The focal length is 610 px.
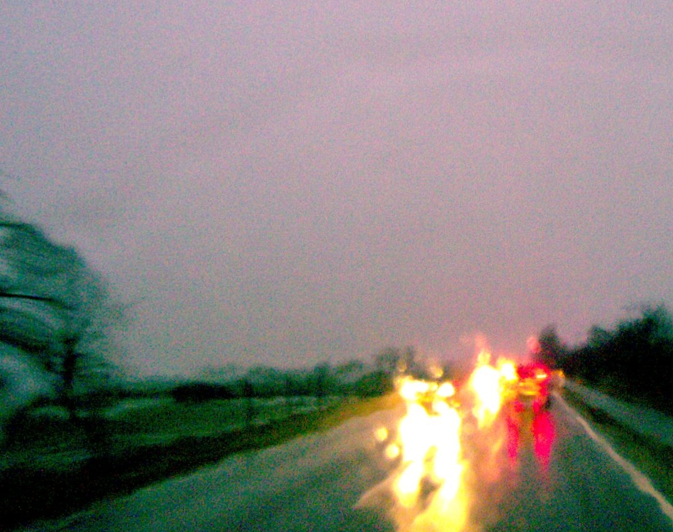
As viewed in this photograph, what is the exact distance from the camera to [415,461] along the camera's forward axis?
381 inches

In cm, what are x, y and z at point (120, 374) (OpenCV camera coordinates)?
(-590, 324, 2006)

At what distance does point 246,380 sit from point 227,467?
11.2 m

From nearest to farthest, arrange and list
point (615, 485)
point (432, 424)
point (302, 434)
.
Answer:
point (615, 485) < point (302, 434) < point (432, 424)

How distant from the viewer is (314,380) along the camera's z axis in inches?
1160

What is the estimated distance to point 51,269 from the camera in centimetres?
1605

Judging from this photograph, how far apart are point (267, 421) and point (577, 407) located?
11306 mm

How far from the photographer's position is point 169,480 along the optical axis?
10.5 metres

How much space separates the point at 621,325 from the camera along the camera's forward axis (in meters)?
59.1

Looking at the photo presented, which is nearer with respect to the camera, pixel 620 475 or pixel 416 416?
pixel 620 475

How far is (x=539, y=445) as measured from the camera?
19153 millimetres

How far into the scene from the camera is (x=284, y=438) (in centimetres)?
1606

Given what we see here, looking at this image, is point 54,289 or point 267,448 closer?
point 267,448

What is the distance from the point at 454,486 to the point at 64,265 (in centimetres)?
1185

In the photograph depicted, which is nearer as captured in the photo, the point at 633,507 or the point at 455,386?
the point at 633,507

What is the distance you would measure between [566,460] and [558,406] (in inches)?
467

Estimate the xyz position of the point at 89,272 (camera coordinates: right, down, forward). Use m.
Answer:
(-5.27, 0.29, 16.33)

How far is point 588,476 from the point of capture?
708 cm

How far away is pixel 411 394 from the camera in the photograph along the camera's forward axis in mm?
24887

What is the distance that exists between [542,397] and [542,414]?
1.93ft

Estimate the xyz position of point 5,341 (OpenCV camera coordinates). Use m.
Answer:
(-7.92, 2.07, 18.46)

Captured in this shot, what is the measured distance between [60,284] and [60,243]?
1.49 m

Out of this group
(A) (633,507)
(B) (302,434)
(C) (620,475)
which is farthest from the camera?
(B) (302,434)
